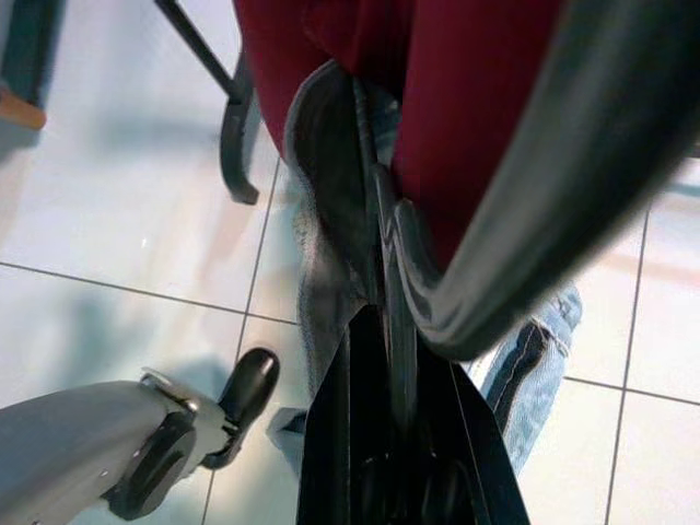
* **the surface at (526, 244) z distance from camera:** 6.0 cm
* **measured depth of the surface at (173, 458):** 33.8 cm
* **camera proximity the surface at (404, 497) vs the surface at (255, 188):** the surface at (404, 497)
* **extra depth of the surface at (9, 356) over the surface at (486, 322):** 62.8 cm
* **camera depth of the surface at (618, 366):** 60.5 cm
